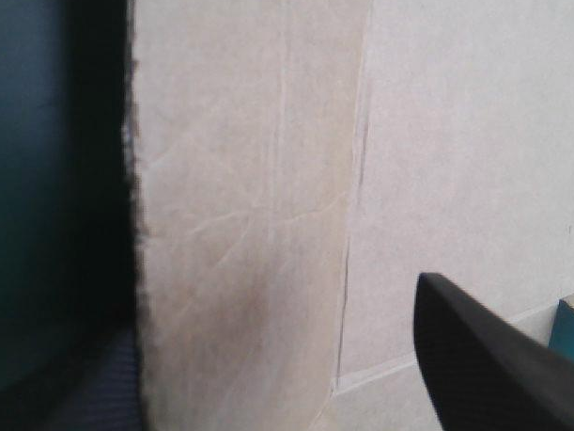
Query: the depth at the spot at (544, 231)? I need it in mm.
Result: 268 millimetres
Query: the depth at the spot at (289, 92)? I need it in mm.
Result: 144 millimetres
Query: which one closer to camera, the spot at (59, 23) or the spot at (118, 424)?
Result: The spot at (118, 424)
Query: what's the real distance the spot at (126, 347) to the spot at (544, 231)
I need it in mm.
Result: 251 millimetres
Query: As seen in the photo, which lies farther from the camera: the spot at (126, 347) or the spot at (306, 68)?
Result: The spot at (306, 68)
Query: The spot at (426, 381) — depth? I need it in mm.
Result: 115 millimetres
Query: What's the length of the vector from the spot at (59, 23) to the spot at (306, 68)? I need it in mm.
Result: 72 millimetres
